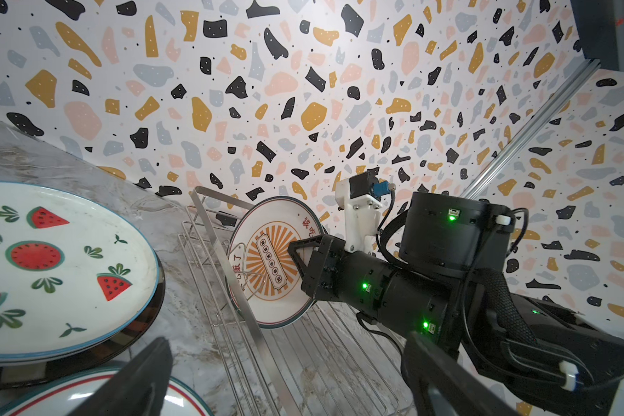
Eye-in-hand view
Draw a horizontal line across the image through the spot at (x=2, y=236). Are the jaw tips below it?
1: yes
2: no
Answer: 1
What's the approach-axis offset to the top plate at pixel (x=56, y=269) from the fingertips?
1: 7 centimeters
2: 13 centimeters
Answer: 2
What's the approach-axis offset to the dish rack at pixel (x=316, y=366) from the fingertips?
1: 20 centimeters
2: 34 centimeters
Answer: 1
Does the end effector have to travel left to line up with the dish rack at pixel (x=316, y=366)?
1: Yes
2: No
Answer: 2
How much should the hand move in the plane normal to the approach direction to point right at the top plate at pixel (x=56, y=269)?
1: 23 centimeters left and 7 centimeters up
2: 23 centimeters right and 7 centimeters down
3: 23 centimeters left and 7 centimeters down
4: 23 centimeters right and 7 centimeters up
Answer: 3
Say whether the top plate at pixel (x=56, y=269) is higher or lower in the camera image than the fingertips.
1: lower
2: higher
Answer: 2
